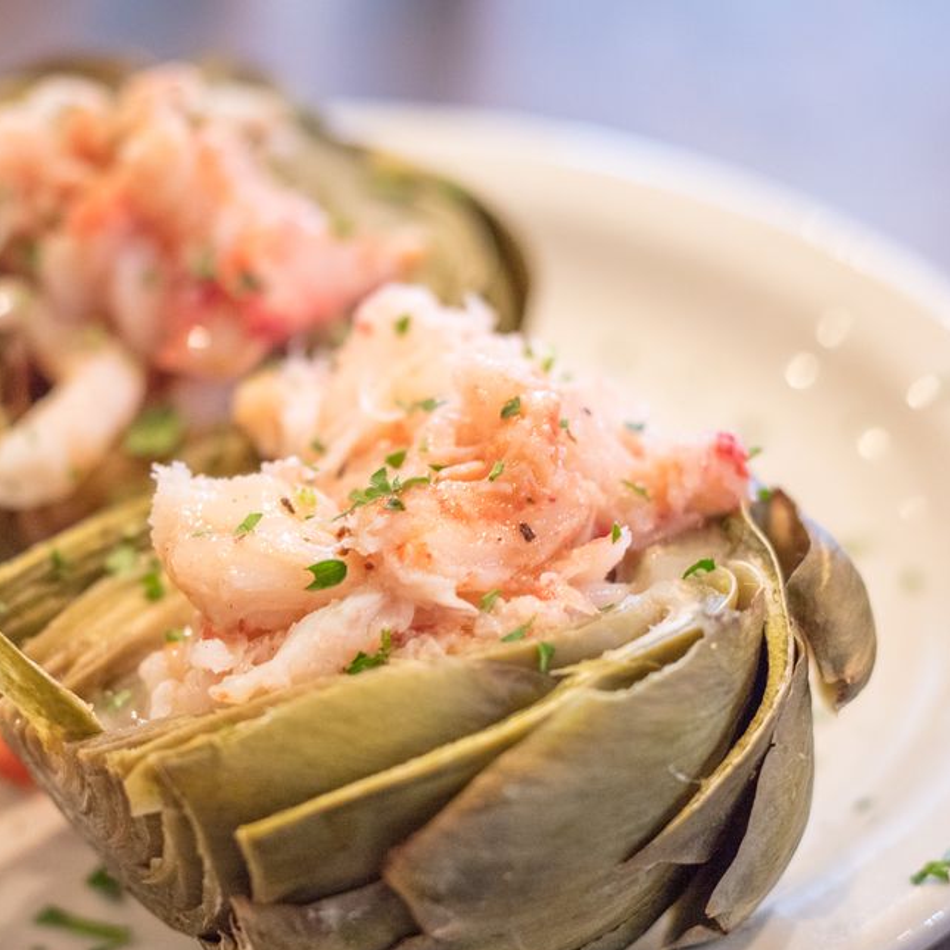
How far back from the lens is the spot at pixel (x=601, y=178)?
Options: 23 cm | 13 cm | 39 cm | 8 cm
39 cm
How far is the green artichoke leaf @ (x=427, y=778) from where the picture was taken?
Options: 23 cm | 138 cm | 42 cm | 76 cm
23 cm
distance from camera to the artichoke half @ (x=438, y=768)?
Options: 14 cm | 23 cm
23 cm
